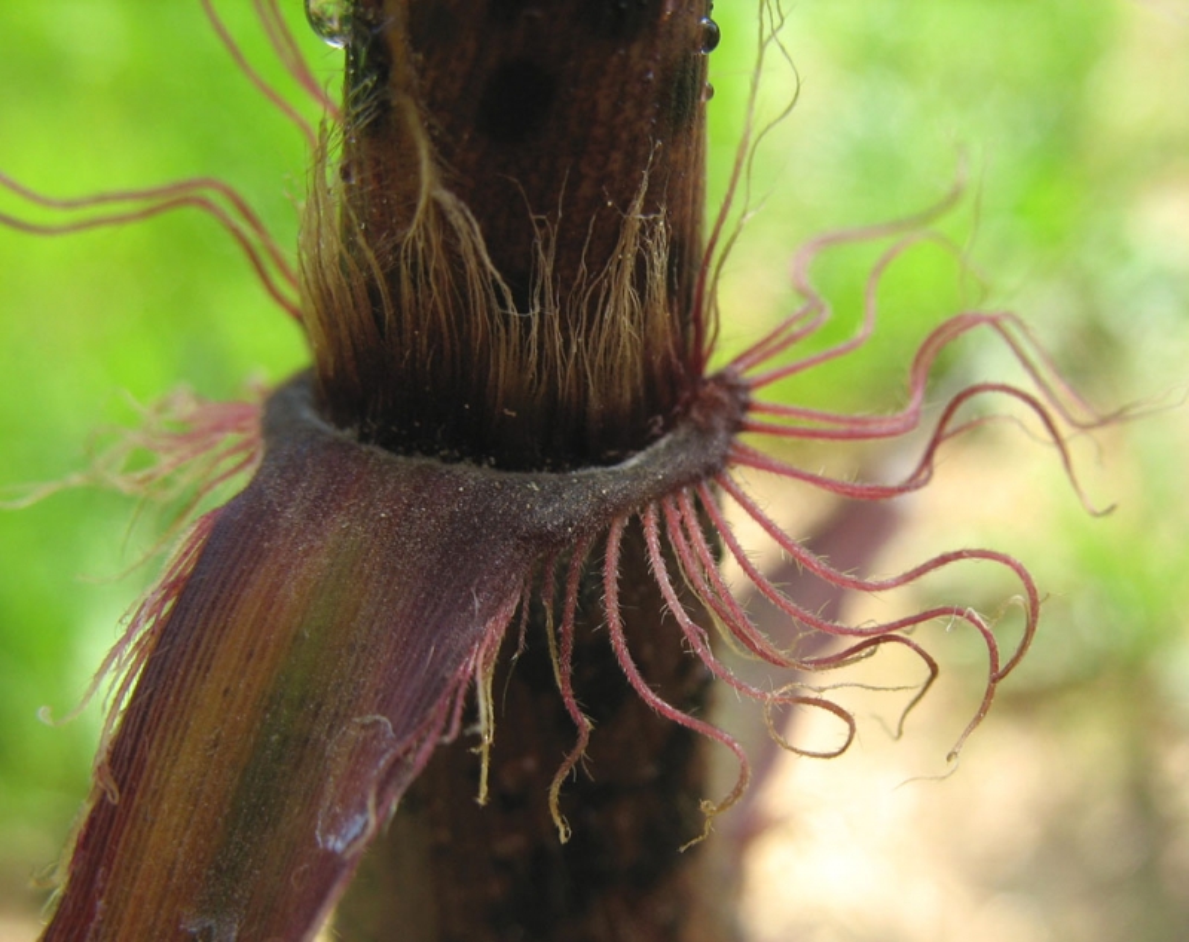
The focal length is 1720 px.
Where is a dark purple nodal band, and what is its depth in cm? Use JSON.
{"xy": [549, 492], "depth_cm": 4.5}
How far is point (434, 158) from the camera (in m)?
0.04
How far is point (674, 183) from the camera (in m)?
0.05
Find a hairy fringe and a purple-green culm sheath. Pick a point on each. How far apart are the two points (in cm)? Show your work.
Hairy fringe: at (480, 326), depth ≈ 4.6 cm
Purple-green culm sheath: at (324, 667), depth ≈ 4.2 cm
Difference in the image plane ≈ 0.9 cm
Depth difference = 4.6 − 4.2 = 0.4 cm
Total distance = √(difference in the image plane² + depth difference²) = √(0.9² + 0.4²) = 1.0 cm
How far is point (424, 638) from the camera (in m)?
0.04
